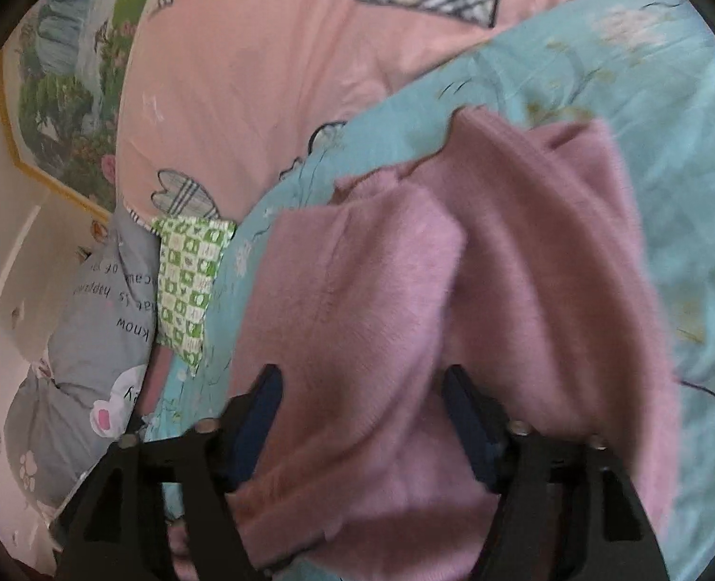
Is the green-and-white checked cloth at (189,279) or the spot at (190,113) the nearer one? Reply in plain English. -> Should be the spot at (190,113).
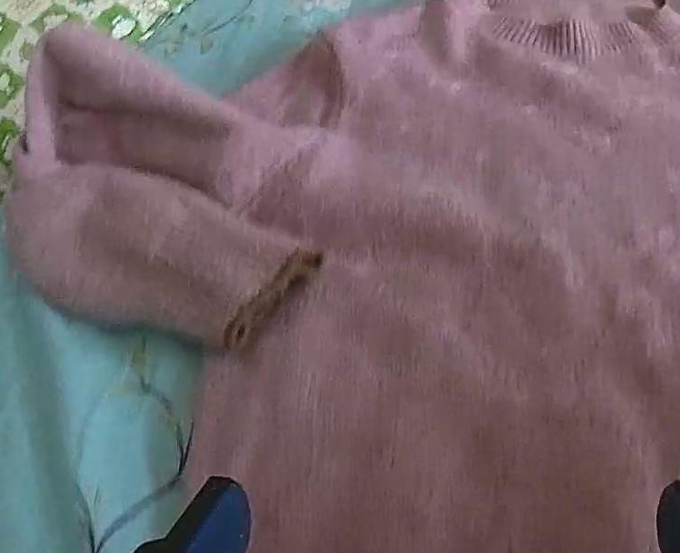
Is the spot at (35,515) or the spot at (625,478) the nearer one? Reply in plain English. -> Should be the spot at (625,478).
